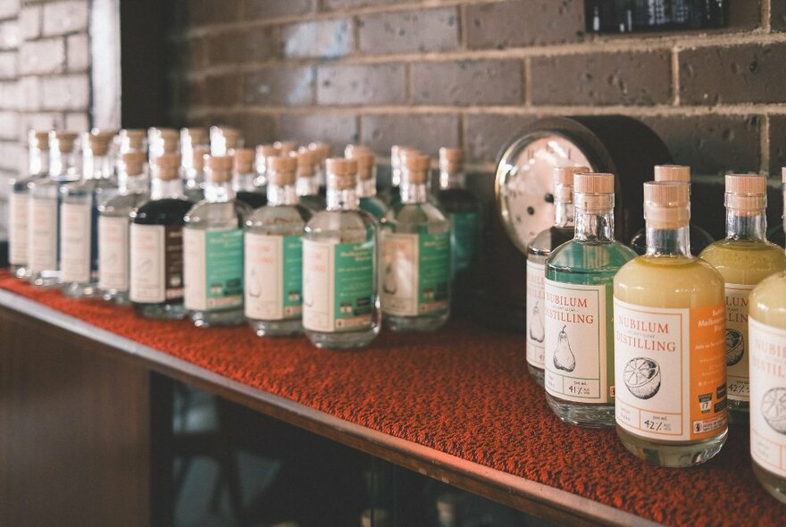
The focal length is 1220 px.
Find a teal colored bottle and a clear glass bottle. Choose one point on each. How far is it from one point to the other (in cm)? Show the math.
Teal colored bottle: pixel (583, 309), depth ~ 101.5 cm
Clear glass bottle: pixel (670, 342), depth ~ 93.2 cm
Offset across the image ~ 5.7 cm
Depth offset = 101.5 - 93.2 = 8.3 cm
Total distance = sqrt(offset across the image**2 + depth offset**2) = sqrt(5.7**2 + 8.3**2) = 10.1 cm
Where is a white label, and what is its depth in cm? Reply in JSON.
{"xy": [577, 343], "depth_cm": 102.1}
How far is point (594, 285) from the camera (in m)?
1.012
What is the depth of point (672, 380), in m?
0.936
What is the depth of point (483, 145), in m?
1.520
